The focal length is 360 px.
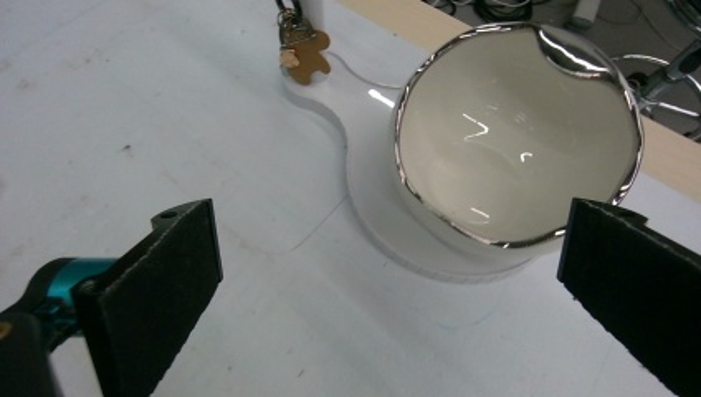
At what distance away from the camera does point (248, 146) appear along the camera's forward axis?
291mm

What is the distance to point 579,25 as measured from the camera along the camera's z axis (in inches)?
47.79

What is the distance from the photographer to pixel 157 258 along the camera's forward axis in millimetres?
68

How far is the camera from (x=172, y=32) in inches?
13.72

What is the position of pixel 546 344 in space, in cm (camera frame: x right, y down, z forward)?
(12.6, 9.4, 22.9)

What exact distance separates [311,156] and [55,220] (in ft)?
0.636

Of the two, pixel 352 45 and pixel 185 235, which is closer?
pixel 185 235

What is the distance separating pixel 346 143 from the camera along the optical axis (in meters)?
0.281

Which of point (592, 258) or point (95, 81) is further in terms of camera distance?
point (95, 81)

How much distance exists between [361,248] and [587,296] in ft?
0.580

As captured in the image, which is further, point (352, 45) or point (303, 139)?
point (352, 45)

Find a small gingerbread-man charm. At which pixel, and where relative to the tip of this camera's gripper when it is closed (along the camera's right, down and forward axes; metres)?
(305, 55), offset (-0.043, -0.115, 0.162)

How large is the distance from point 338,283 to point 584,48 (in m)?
0.195

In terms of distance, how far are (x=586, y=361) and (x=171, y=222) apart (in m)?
0.259

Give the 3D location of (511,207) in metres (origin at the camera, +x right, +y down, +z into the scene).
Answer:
(0.097, 0.006, 0.215)

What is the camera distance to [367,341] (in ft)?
0.750

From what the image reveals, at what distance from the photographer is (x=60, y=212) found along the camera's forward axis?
0.264 m

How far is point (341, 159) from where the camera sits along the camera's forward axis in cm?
28.6

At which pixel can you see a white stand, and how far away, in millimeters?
(414, 237), 245 millimeters
